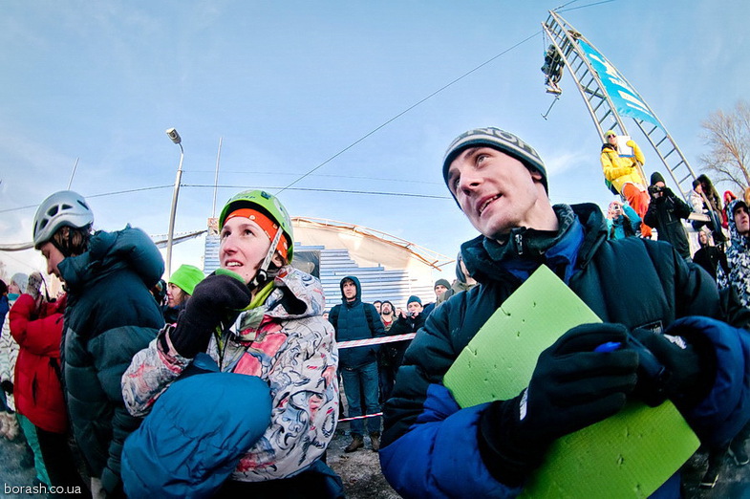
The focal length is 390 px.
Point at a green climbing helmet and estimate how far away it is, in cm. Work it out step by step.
Pixel: (265, 208)
Edge pixels: (232, 196), (293, 231)
Span in the image = sqrt((293 - 232)**2 + (231 - 196)**2) = 70 px
True span ~ 22.9 cm
Distance = focal length * true span / span in the image = 390 * 22.9 / 70 = 127.6 cm
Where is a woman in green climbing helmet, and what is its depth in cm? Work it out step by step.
Pixel: (251, 345)
Edge pixels: (220, 494), (274, 196)
Span in the image = sqrt((274 - 220)**2 + (494 - 196)**2) = 303 px
True span ~ 74.2 cm
Distance = focal length * true span / span in the image = 390 * 74.2 / 303 = 95.5 cm
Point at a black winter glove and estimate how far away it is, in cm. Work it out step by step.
Pixel: (557, 400)
Edge pixels: (486, 465), (626, 336)
Span in the image = sqrt((626 - 486)**2 + (465 - 336)**2) = 190 px
True span ~ 26.4 cm
Distance = focal length * true span / span in the image = 390 * 26.4 / 190 = 54.2 cm
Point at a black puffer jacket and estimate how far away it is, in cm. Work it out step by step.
Pixel: (595, 281)
Edge pixels: (406, 356), (701, 270)
Span in the image = sqrt((701 - 406)**2 + (356 - 270)**2) = 307 px
True span ~ 60.8 cm
Distance = focal length * true span / span in the image = 390 * 60.8 / 307 = 77.2 cm
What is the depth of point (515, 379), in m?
0.646
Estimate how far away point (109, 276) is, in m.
1.225
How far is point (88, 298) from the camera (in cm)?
118.2
